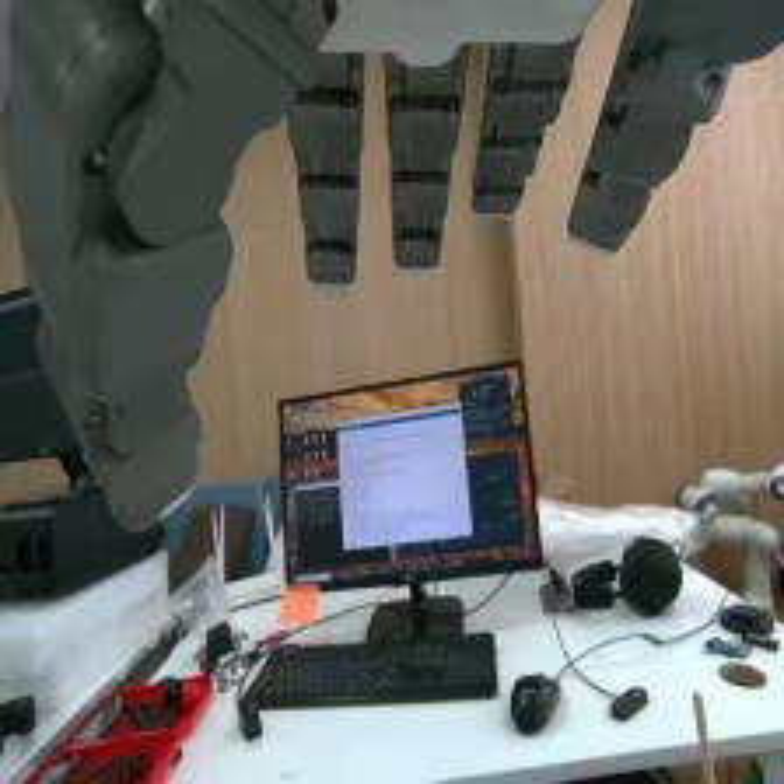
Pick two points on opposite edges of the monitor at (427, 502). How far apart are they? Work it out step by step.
Actual size ~ 51.5 cm
Endpoints: (286, 516), (534, 493)
Size in the image = sqrt((534 - 286)**2 + (516 - 493)**2) = 249 px
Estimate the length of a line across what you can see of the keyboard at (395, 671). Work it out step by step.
Actual size ~ 42.1 cm
Endpoints: (256, 680), (493, 665)
Size in the image = sqrt((493 - 256)**2 + (680 - 665)**2) = 237 px
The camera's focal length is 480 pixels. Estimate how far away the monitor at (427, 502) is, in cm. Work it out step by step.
Depth = focal length * actual size / size in the image = 480 * 51.5 / 249 = 99.3 cm
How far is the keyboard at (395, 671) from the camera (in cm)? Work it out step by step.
Depth = focal length * actual size / size in the image = 480 * 42.1 / 237 = 85.3 cm
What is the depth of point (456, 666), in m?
0.809
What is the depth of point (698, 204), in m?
2.432
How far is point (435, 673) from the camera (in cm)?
79.7
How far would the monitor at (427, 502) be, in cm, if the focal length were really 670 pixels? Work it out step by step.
Depth = focal length * actual size / size in the image = 670 * 51.5 / 249 = 138.6 cm
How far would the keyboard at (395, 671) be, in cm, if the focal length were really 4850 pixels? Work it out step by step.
Depth = focal length * actual size / size in the image = 4850 * 42.1 / 237 = 861.5 cm
